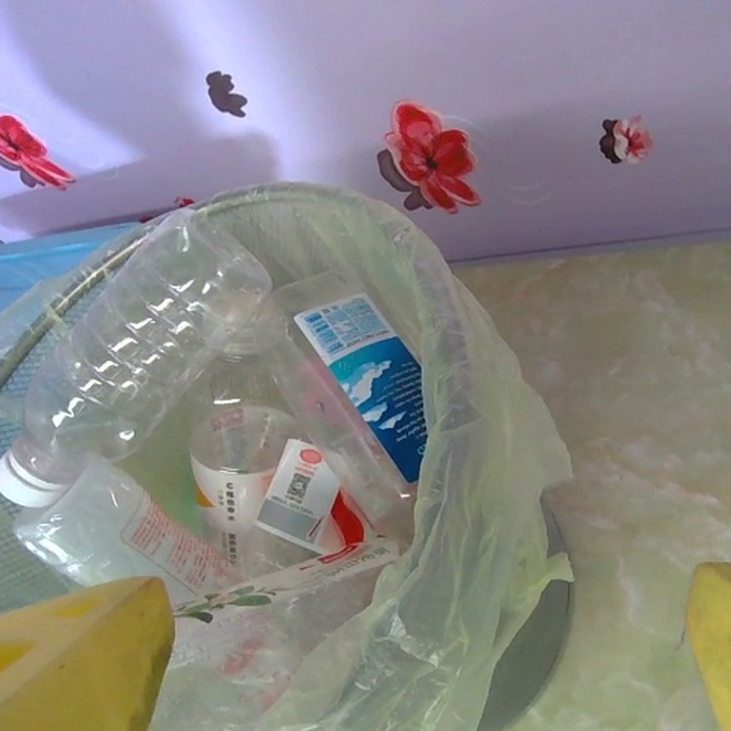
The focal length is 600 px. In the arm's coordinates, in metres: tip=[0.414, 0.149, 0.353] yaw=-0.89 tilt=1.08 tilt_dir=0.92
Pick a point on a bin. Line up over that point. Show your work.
Bin: pixel (478, 597)
Where the gripper would land: (656, 717)
Gap right in the picture ≈ -0.015 m
Gap up in the picture ≈ 0.015 m
Picture right, in the arm's axes = (cos(yaw), sin(yaw)) = (cos(-0.89), sin(-0.89)) = (0.629, -0.777)
Picture up, in the arm's axes = (-sin(yaw), cos(yaw)) = (0.777, 0.629)
Move = gap right × picture right + gap up × picture up = -0.015 × (0.629, -0.777) + 0.015 × (0.777, 0.629) = (0.002, 0.021) m
Target = tip + move = (0.414, 0.149) + (0.002, 0.021) = (0.416, 0.170) m
Length of the move = √(0.002² + 0.021²) = 0.021 m
Lined up before moving (within 0.02 m)? 0.021 ≥ 0.02, so no
